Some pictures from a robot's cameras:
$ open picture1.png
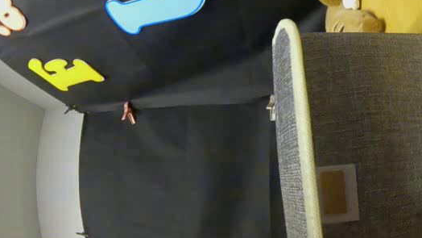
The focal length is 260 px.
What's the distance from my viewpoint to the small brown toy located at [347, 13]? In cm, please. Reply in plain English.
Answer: The small brown toy located at [347, 13] appears at a camera distance of 42.4 centimeters.
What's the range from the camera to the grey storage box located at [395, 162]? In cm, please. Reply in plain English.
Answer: The grey storage box located at [395, 162] lies at roughly 13.8 centimeters from the camera.
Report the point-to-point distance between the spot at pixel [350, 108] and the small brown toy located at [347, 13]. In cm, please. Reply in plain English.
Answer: The distance of the spot at pixel [350, 108] from the small brown toy located at [347, 13] is about 38.6 centimeters.
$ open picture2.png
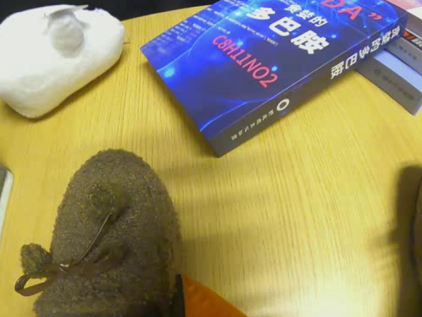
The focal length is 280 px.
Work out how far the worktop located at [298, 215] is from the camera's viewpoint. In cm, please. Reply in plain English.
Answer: The distance between the camera and the worktop located at [298, 215] comes out to 21.2 centimeters.
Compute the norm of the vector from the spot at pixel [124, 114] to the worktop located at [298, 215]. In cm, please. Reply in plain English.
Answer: distance from the spot at pixel [124, 114] to the worktop located at [298, 215] is roughly 21.6 centimeters
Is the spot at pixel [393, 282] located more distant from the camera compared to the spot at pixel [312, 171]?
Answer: no
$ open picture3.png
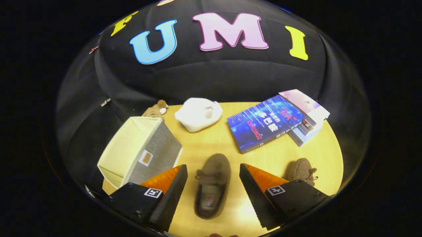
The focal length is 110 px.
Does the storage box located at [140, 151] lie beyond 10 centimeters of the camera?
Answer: yes
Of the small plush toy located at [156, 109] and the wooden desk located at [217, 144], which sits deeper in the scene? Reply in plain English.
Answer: As for the small plush toy located at [156, 109] and the wooden desk located at [217, 144], the farther away is the small plush toy.
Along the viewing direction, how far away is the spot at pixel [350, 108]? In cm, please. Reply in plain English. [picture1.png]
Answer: The camera sees the spot at pixel [350, 108] at a depth of 15.5 centimeters.
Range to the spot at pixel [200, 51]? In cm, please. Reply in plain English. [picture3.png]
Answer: The distance between the lens and the spot at pixel [200, 51] is 44.0 centimeters.
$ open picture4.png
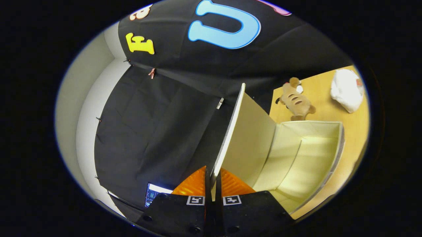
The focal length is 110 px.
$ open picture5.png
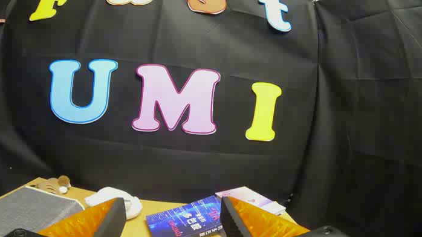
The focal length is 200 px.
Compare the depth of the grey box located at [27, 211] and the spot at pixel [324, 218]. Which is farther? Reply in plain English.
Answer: Ranking the grey box located at [27, 211] and the spot at pixel [324, 218] by depth, the farther comes out as the spot at pixel [324, 218].
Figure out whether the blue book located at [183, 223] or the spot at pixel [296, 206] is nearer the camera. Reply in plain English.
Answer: Depth-wise, of the spot at pixel [296, 206] and the blue book located at [183, 223], the nearer is the blue book located at [183, 223].
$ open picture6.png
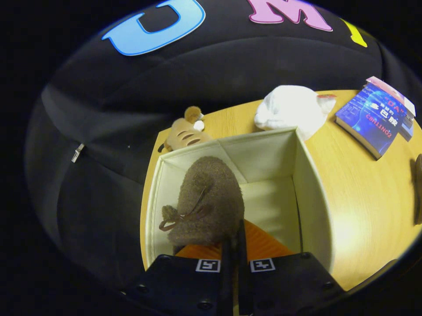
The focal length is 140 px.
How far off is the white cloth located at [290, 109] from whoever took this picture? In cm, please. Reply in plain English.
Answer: The estimated depth of the white cloth located at [290, 109] from the camera is 22.2 centimeters.
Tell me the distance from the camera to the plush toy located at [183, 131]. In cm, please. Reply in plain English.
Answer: The plush toy located at [183, 131] appears at a camera distance of 40.9 centimeters.
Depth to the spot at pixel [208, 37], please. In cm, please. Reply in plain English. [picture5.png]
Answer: The distance from the camera to the spot at pixel [208, 37] is 86.0 centimeters.
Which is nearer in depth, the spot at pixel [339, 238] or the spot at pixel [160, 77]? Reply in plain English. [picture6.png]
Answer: Of the spot at pixel [339, 238] and the spot at pixel [160, 77], the one in front from the camera's view is the spot at pixel [339, 238].
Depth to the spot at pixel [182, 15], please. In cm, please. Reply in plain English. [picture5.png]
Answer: The depth of the spot at pixel [182, 15] is 82.4 centimeters.
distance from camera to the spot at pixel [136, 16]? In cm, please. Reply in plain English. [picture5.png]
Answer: Looking through the camera, the spot at pixel [136, 16] is about 76.3 centimeters away.
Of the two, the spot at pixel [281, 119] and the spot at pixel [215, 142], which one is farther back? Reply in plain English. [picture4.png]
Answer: Comparing the spot at pixel [281, 119] with the spot at pixel [215, 142], the object at greater depth is the spot at pixel [215, 142].
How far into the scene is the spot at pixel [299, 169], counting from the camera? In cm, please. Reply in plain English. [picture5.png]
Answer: The spot at pixel [299, 169] has a depth from the camera of 101.0 centimeters.
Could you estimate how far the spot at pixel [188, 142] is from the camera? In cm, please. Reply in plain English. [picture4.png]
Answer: By my estimate, the spot at pixel [188, 142] is 83.3 centimeters from the camera.
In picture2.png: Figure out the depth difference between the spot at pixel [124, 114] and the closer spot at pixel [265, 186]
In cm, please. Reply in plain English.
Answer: Seen from the camera, the spot at pixel [124, 114] lies further off than the spot at pixel [265, 186] by about 7.0 centimeters.
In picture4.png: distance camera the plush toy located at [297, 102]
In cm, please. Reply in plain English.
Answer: The distance between the camera and the plush toy located at [297, 102] comes out to 35.9 centimeters.
